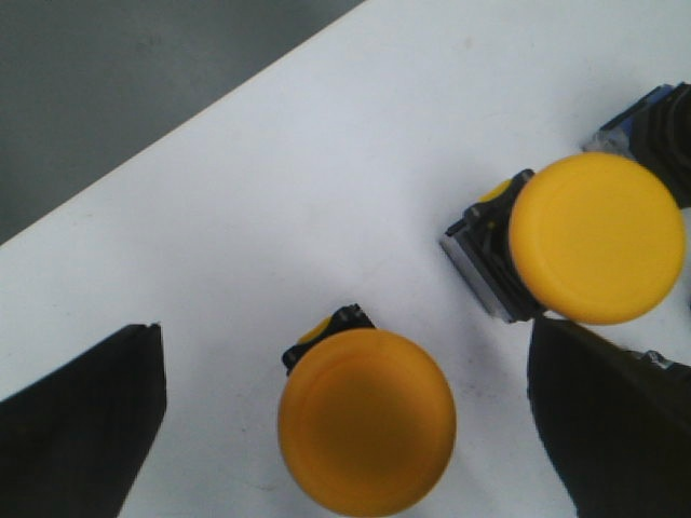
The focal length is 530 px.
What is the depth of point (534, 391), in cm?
10.3
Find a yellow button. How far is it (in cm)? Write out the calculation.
Location: (368, 410)
Endpoints: (279, 423), (455, 423)
Size in pixels = 455 - 279 = 176 px
Actual size ≈ 3.8 cm
Depth = focal length * actual size / size in pixels = 530 * 3.8 / 176 = 11.4 cm
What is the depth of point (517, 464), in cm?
18.4
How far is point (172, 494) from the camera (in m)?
0.181
